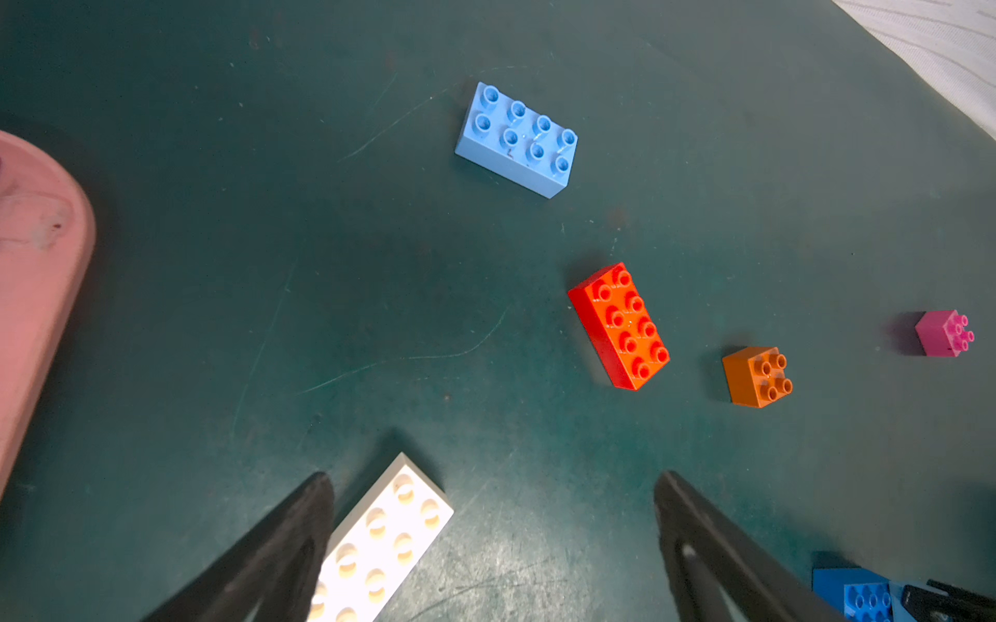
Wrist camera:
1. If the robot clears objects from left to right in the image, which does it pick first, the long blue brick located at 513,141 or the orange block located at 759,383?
the long blue brick
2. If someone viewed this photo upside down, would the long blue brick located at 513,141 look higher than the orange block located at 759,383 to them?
no
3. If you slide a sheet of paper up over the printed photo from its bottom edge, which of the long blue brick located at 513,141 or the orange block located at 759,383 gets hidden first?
the orange block
